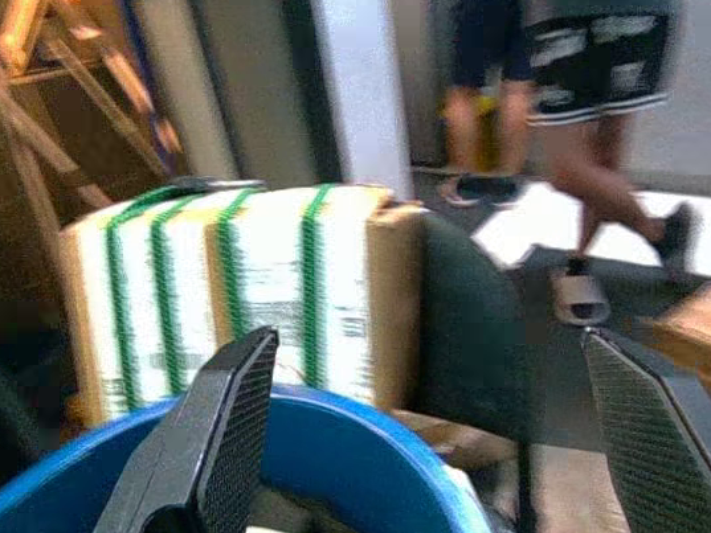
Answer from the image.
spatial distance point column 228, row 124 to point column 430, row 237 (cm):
54.6
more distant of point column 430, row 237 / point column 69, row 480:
point column 430, row 237
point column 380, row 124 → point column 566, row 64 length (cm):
36.6
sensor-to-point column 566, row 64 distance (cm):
98.1
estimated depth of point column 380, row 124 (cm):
103.7
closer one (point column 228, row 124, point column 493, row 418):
point column 493, row 418
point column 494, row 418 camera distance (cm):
40.8
